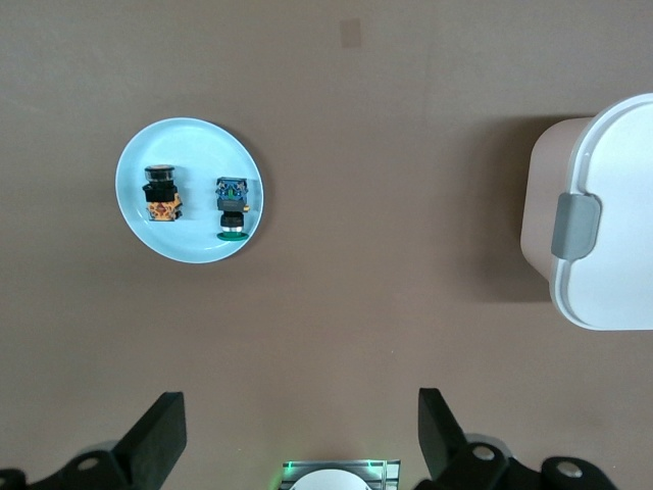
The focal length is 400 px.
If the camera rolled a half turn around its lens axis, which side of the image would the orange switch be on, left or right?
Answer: right
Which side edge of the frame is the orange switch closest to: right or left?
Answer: left
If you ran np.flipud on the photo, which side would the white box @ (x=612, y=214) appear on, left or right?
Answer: right
